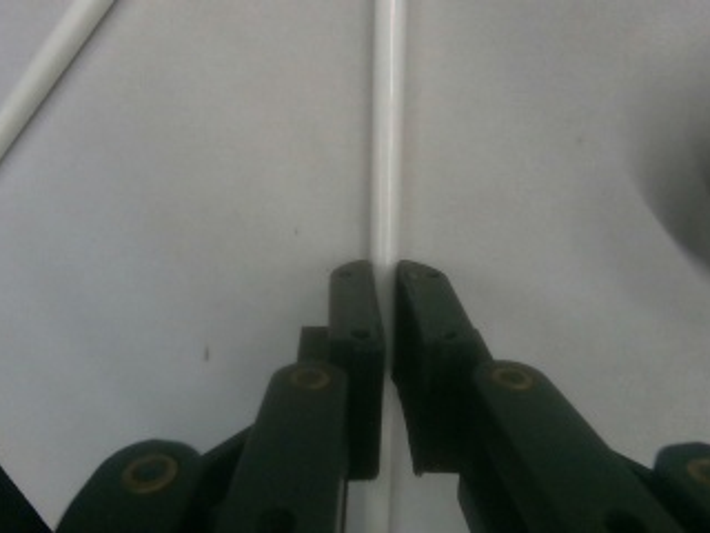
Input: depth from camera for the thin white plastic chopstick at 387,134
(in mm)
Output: About 108 mm.
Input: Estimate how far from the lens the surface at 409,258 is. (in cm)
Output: About 11.0 cm.
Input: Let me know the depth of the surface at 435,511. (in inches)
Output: I'd say 4.5 in.
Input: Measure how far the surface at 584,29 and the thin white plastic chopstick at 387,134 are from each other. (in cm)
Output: Looks like 4.9 cm.
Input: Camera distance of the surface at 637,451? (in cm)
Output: Maybe 11.4 cm.
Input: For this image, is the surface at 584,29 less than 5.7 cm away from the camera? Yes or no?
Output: no
